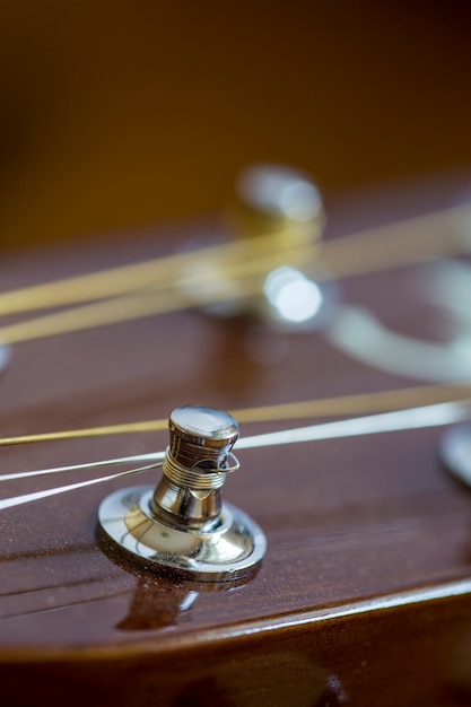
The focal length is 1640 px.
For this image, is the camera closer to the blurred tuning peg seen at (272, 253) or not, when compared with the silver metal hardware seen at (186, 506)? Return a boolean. false
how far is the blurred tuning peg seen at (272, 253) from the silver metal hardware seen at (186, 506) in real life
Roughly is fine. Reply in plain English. The straight-line distance between the silver metal hardware seen at (186, 506) and the blurred tuning peg seen at (272, 253) is 6 cm.
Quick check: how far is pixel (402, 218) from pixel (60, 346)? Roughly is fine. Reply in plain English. Straight-line distance, pixel (402, 218) to pixel (60, 346): 6 cm.
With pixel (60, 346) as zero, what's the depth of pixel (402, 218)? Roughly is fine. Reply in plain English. Subtracting the depth of pixel (60, 346) from that of pixel (402, 218) gives 5 cm.
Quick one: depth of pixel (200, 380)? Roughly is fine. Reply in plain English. The image puts pixel (200, 380) at a depth of 15 cm.
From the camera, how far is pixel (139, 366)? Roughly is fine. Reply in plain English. The z-distance from the camera to pixel (139, 366) is 15 cm.
